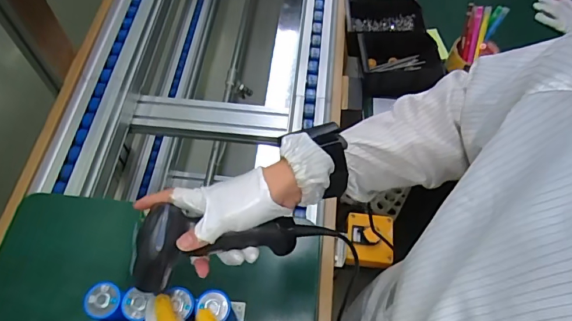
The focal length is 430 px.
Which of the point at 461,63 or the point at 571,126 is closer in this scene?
the point at 571,126

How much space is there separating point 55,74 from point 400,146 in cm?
63.0

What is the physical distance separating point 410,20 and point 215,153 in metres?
0.566

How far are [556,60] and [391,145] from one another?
0.165 meters

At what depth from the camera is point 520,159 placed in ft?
0.957

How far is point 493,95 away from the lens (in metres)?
0.373

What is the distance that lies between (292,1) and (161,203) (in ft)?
2.839

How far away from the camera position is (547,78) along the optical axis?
0.933 ft

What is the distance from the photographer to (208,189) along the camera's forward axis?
418 mm

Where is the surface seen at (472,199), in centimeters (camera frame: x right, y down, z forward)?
(13.8, 2.9, 32.0)

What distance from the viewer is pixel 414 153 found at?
424mm

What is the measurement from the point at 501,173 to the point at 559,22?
26.63 inches

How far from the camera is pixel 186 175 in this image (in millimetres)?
1115

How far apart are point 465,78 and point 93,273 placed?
1.834ft

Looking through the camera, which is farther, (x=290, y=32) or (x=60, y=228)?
(x=290, y=32)

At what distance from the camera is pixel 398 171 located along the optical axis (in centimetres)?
43.5

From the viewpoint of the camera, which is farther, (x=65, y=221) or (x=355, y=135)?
(x=65, y=221)

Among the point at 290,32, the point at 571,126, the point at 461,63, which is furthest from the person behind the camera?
the point at 290,32

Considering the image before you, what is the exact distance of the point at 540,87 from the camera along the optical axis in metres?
0.286

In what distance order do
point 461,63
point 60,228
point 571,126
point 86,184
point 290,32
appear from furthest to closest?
point 290,32, point 86,184, point 461,63, point 60,228, point 571,126

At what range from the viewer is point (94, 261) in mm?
637

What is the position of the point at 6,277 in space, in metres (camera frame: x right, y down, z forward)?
(-0.385, 0.162, 0.594)

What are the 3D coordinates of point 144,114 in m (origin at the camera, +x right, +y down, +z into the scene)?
(-0.278, -0.090, 0.849)
